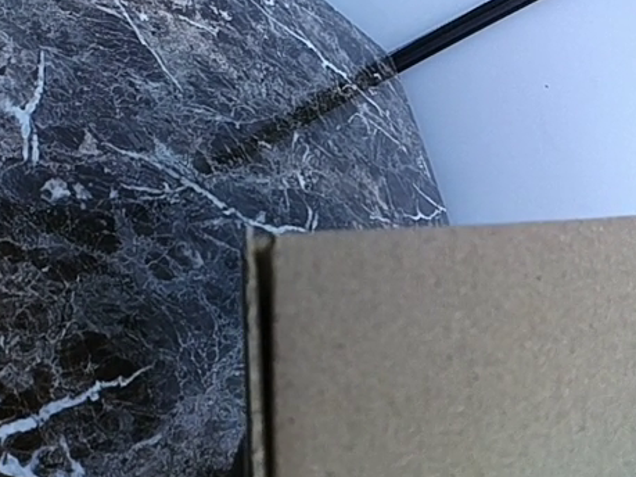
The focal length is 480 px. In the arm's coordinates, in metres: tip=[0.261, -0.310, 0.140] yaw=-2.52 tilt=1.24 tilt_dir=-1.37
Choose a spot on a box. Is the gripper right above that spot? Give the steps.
Box: at (509, 373)
Going straight down, the gripper lands at: (44, 448)
Offset right in the picture ~ -0.025 m (measured parallel to the ground, though from here the point appears right of the landing spot)
Offset up in the picture ~ 0.002 m
Picture right, in the arm's axes = (cos(yaw), sin(yaw)) = (cos(-2.52), sin(-2.52)) = (-0.813, -0.582)
Picture up, in the arm's axes = (-sin(yaw), cos(yaw)) = (0.582, -0.813)
Move = offset right * picture right + offset up * picture up = -0.025 * (-0.813, -0.582) + 0.002 * (0.582, -0.813) = (0.021, 0.013) m
Goal = tip + move = (0.261, -0.310) + (0.021, 0.013) = (0.282, -0.297) m
Distance to move = sqrt(0.021**2 + 0.013**2) = 0.025 m
Lined up (within 0.02 m)? 0.025 >= 0.02, so no
